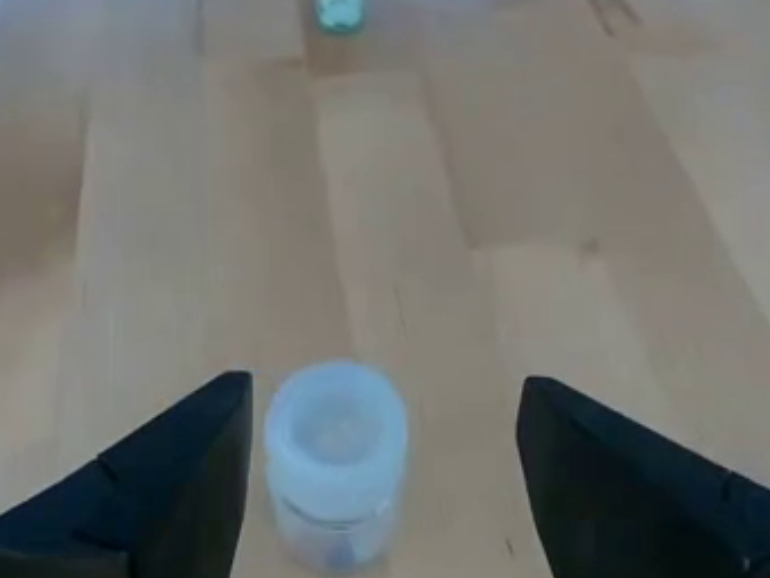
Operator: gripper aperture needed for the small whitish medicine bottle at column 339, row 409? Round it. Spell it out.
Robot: three centimetres
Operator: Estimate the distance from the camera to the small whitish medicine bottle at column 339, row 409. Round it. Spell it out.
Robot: sixteen centimetres
